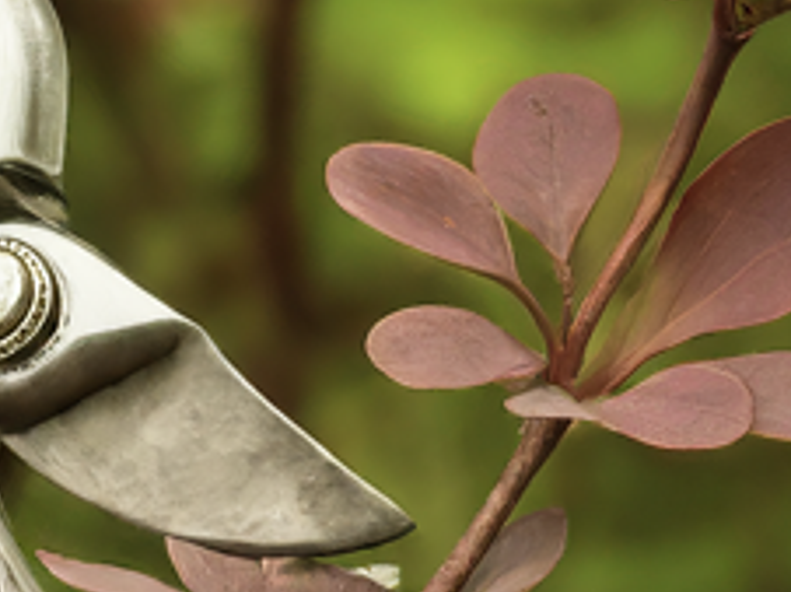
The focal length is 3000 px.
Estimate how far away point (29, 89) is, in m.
0.33
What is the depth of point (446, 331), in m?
0.25
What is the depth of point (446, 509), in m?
0.45
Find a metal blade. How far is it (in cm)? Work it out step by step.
Pixel: (208, 464)
Endpoints: (5, 436), (411, 527)
Apparent size = sqrt((411 - 5)**2 + (527 - 436)**2) = 416 px
Real size ~ 4.3 cm
Depth = focal length * real size / apparent size = 3000 * 4.3 / 416 = 31.0 cm
